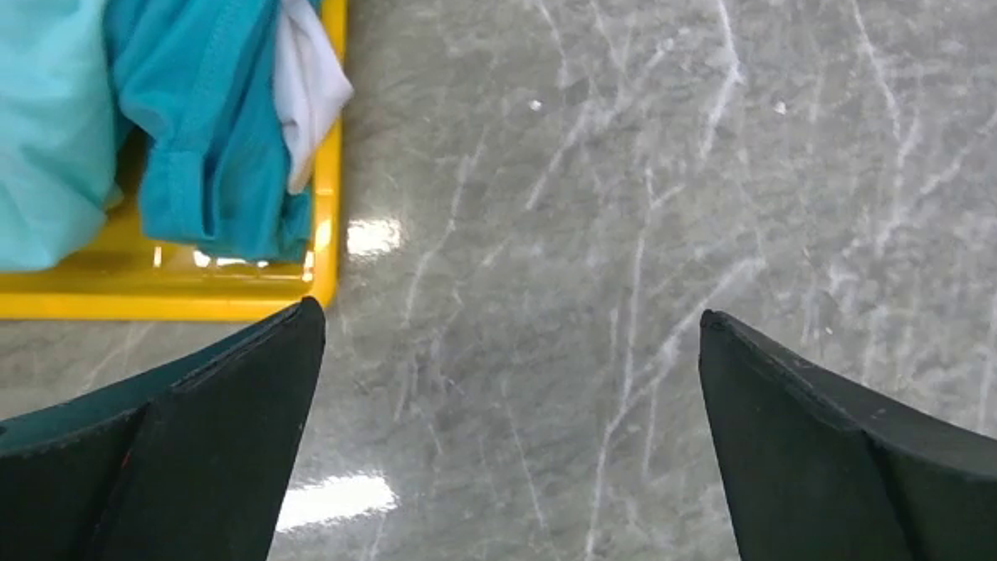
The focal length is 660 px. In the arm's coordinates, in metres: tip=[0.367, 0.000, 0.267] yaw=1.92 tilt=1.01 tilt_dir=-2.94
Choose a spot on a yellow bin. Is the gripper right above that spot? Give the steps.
Yellow bin: pixel (128, 274)
Spot straight below the gripper: (431, 318)
Error right in the image ~ -0.165 m
Error up in the image ~ 0.022 m
Image right, in the arm's axes = (cos(yaw), sin(yaw)) = (cos(1.92), sin(1.92)) = (-0.342, 0.940)
Image up, in the arm's axes = (-sin(yaw), cos(yaw)) = (-0.940, -0.342)
Move = error right * image right + error up * image up = -0.165 * (-0.342, 0.940) + 0.022 * (-0.940, -0.342) = (0.036, -0.163) m
Target = tip + move = (0.367, 0.000) + (0.036, -0.163) = (0.403, -0.163) m
Length of the move = sqrt(0.036**2 + (-0.163)**2) = 0.167 m
Lined up (within 0.02 m)? 0.167 >= 0.02, so no
